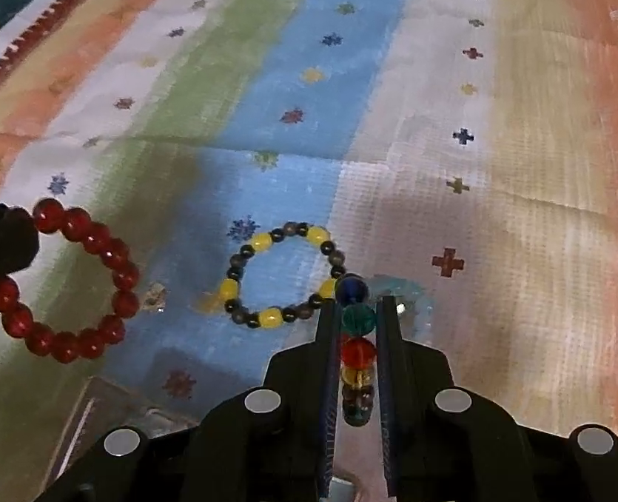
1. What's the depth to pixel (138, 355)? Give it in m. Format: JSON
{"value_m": 0.282}
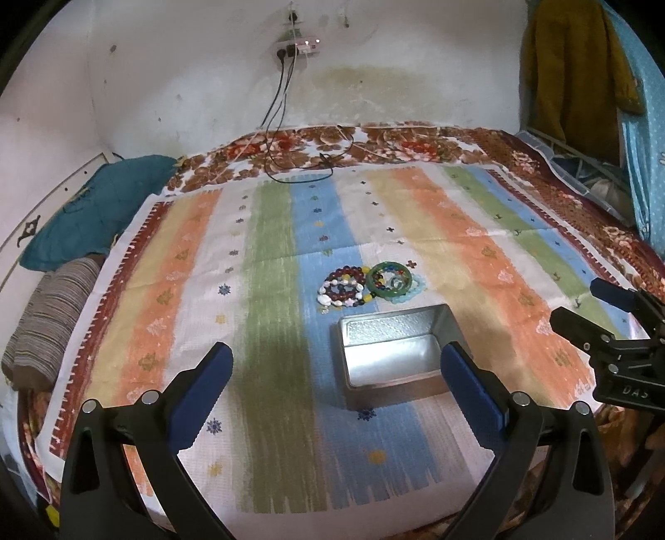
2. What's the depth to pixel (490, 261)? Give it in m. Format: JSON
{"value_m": 0.453}
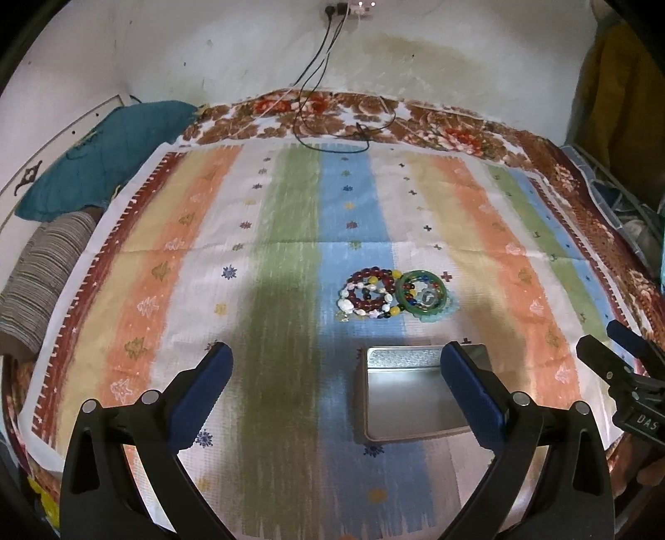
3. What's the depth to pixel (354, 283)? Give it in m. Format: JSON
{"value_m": 0.358}
